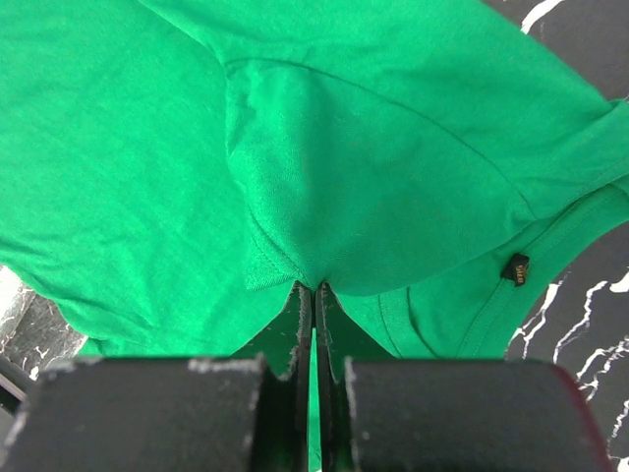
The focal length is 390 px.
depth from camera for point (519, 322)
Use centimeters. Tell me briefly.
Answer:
Approximately 23.8 centimeters.
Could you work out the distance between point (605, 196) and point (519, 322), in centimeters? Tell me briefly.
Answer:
Roughly 8.8 centimeters in a straight line.
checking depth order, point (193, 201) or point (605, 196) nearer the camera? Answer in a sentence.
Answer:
Point (605, 196) is the nearer one.
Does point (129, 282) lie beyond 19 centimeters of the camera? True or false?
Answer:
true
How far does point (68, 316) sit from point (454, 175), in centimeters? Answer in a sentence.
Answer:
They're about 28.8 centimeters apart.
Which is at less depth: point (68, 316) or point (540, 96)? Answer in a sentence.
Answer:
Point (540, 96) is closer.
